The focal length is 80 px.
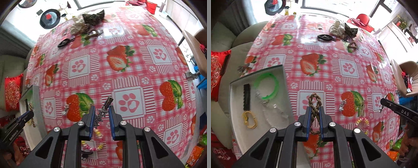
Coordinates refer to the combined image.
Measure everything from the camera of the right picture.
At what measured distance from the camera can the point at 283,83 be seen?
205 mm

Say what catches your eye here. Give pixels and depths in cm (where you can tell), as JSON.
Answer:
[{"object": "brown braided cord bracelet", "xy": [314, 102]}, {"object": "clear bead bracelet", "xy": [272, 110]}, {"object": "white tray", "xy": [235, 116]}, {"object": "red hat", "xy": [362, 20]}, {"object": "strawberry tablecloth", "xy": [340, 77], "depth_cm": 24.3}, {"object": "gold clasp", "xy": [246, 121]}]

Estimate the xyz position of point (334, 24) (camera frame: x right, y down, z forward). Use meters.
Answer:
(0.094, -0.321, 0.300)

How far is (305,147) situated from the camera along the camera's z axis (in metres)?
0.169

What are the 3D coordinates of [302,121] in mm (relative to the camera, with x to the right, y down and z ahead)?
(-15, 39, 87)

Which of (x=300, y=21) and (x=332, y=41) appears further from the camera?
(x=300, y=21)

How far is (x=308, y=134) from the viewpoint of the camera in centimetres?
7.1

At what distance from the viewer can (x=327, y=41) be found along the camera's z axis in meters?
0.288

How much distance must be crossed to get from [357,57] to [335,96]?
0.203m

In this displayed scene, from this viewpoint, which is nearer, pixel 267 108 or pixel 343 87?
pixel 267 108

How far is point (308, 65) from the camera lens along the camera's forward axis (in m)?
0.239

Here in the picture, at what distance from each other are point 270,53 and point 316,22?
1.031 feet

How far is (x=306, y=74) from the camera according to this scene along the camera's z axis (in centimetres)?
23.0

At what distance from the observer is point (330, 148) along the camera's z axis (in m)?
0.176

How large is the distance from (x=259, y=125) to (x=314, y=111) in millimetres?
169

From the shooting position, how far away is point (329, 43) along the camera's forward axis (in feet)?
0.936

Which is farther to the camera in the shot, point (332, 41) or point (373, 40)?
point (373, 40)
